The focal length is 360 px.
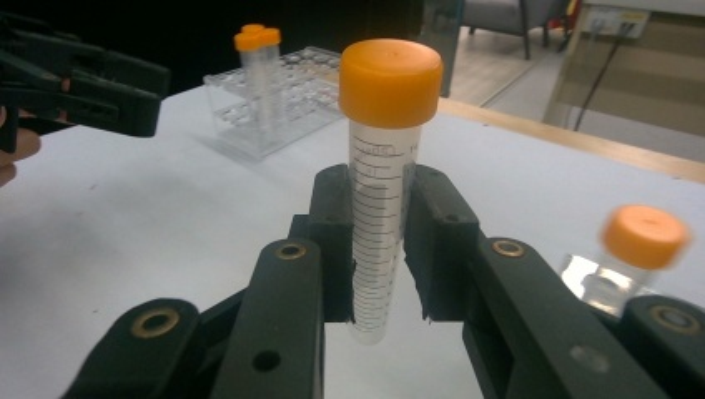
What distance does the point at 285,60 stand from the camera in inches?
17.15

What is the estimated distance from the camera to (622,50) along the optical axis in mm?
1220

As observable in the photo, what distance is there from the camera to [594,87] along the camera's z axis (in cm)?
129.1

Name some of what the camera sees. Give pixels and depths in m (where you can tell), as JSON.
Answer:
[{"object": "orange cap", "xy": [391, 78], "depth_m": 0.063}, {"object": "clear graduated tube", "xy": [376, 275]}]

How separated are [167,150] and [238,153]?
0.081m

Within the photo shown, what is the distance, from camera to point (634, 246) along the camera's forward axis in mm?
112

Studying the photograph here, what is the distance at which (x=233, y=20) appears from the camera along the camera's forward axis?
3.132 feet

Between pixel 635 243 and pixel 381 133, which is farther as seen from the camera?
pixel 635 243

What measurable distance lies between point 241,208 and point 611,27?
1.450 meters

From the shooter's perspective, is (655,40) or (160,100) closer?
(160,100)

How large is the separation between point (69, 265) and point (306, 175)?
204mm

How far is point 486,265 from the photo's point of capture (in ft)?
0.228

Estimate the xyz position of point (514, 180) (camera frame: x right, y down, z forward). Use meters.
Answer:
(0.162, -0.019, 0.359)

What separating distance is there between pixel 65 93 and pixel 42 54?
2.64 inches

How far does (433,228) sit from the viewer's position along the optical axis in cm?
7.7

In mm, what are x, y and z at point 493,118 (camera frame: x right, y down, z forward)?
(202, -115, 517)

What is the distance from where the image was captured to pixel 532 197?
338mm

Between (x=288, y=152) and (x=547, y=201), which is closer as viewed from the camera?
(x=547, y=201)
